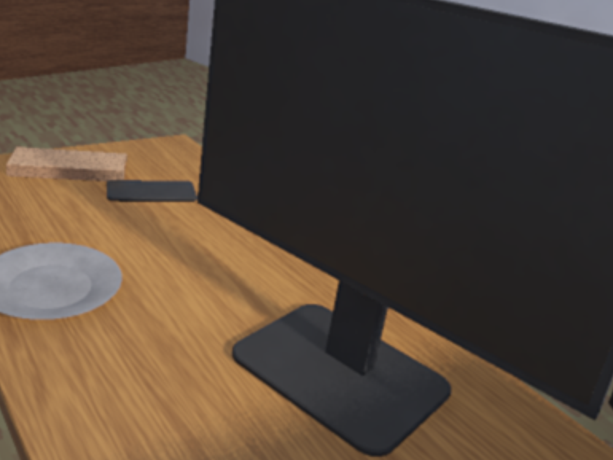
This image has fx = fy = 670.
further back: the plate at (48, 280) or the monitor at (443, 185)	the plate
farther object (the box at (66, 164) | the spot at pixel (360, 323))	the box at (66, 164)
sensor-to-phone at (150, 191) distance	114.7 cm
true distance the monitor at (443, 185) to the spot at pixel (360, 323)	20.8 cm
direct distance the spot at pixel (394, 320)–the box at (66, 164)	63.5 cm
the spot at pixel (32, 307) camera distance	81.8 cm
